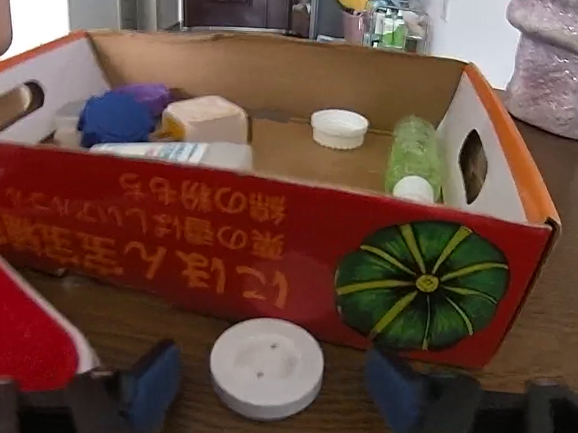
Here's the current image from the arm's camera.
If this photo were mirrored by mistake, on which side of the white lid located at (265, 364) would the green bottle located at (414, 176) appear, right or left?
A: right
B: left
B
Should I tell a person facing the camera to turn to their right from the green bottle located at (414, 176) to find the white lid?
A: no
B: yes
B
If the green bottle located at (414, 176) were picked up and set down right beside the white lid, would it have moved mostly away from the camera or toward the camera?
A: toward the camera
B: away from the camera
A
